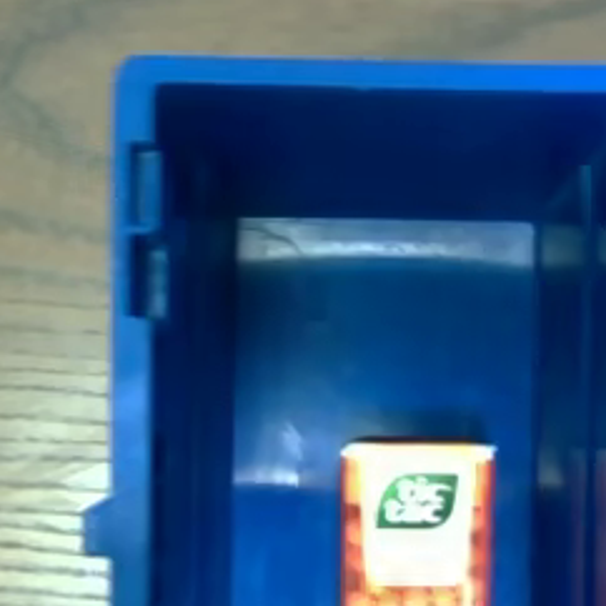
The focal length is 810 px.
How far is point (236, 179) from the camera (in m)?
0.19
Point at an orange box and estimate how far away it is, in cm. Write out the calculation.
Location: (416, 484)
Edge pixels: (344, 566), (490, 569)
Apparent size = sqrt((490 - 344)**2 + (569 - 566)**2) = 146 px
True size ~ 3.2 cm
Distance from the camera = focal length * true size / apparent size = 810 * 3.2 / 146 = 17.8 cm
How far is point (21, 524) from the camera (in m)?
0.22
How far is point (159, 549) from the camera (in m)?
0.14
